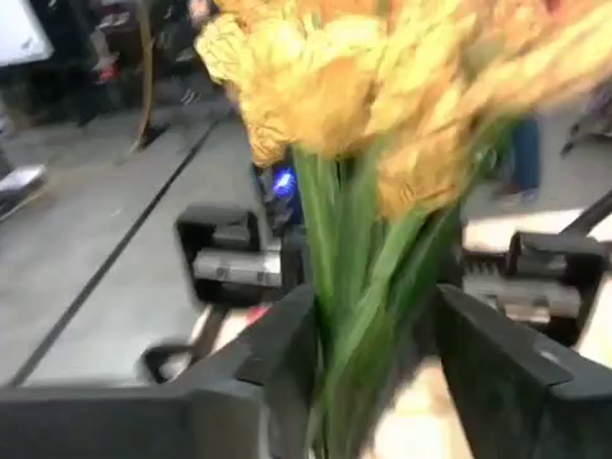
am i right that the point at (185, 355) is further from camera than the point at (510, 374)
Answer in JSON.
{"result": true}

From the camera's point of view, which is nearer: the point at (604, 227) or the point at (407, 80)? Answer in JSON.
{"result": "point at (407, 80)"}

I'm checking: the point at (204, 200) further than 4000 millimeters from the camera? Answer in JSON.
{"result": false}

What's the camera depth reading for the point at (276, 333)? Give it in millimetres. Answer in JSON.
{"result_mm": 77}

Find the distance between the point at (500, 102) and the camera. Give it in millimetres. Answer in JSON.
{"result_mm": 77}

